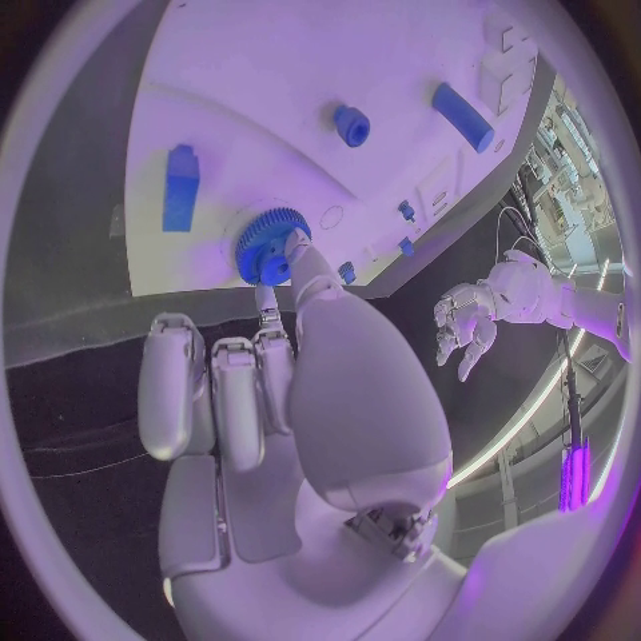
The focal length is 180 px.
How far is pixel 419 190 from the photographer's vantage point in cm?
15.9

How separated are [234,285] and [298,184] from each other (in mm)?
95

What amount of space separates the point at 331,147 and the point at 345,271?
0.535ft

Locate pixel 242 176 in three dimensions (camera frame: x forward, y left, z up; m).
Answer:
(0.081, 0.039, 0.062)

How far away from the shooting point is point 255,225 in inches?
4.26

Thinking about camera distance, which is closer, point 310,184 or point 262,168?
point 262,168

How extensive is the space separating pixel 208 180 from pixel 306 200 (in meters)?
0.068

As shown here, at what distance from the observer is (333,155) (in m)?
0.083

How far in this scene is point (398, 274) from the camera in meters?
0.482

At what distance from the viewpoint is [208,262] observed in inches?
4.61

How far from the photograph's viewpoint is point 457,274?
59.4cm

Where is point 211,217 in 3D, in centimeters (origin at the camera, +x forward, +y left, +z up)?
(9.0, 6.1, 4.9)

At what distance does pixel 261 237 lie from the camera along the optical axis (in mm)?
111

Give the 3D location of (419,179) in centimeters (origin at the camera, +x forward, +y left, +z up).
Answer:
(15.0, -11.2, 12.0)

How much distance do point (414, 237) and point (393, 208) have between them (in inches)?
5.67

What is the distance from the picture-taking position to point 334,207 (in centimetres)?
13.8

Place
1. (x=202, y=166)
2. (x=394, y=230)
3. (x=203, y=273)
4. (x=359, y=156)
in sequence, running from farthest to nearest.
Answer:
1. (x=394, y=230)
2. (x=203, y=273)
3. (x=359, y=156)
4. (x=202, y=166)

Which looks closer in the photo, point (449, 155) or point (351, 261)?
point (449, 155)

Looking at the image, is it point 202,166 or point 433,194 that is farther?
point 433,194

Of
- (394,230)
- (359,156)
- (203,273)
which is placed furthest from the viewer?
(394,230)

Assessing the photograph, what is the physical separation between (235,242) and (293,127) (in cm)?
7.7

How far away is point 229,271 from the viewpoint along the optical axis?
0.138 metres

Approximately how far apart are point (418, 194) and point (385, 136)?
0.393ft
